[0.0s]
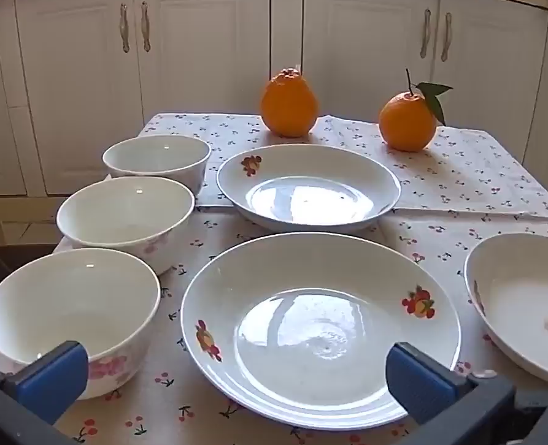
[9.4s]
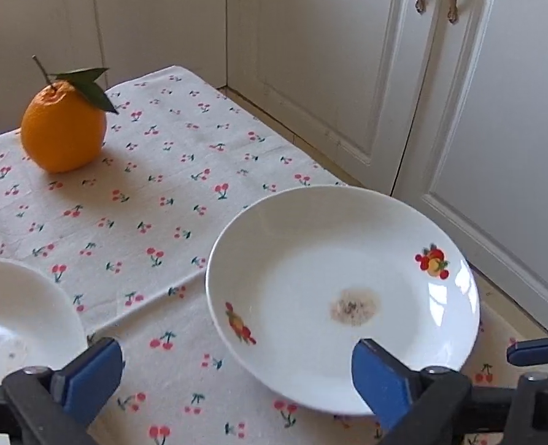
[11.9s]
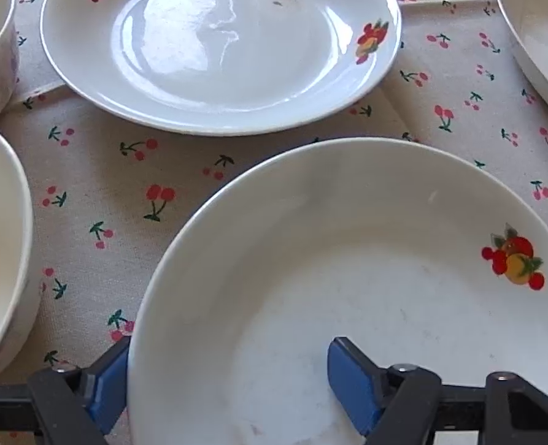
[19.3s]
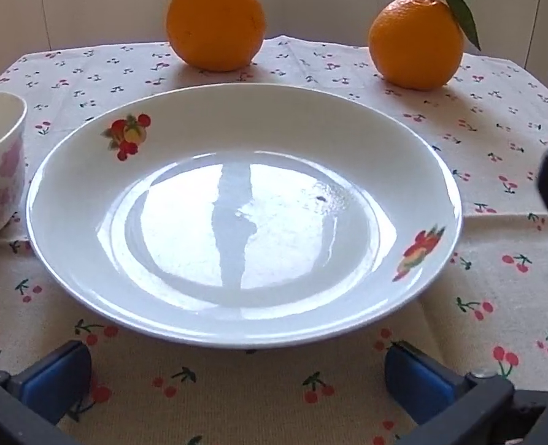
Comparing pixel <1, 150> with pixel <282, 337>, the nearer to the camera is pixel <282, 337>.
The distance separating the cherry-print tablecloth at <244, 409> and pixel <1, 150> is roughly 13.9 centimetres.
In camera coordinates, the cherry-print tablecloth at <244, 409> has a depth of 14.0 centimetres.
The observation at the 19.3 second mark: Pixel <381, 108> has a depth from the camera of 32.4 centimetres.
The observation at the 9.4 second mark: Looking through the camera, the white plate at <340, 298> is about 31.3 centimetres away.
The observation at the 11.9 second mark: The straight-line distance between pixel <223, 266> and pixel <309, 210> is 3.9 centimetres.
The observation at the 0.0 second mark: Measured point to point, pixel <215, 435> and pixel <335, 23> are 115.7 centimetres apart.
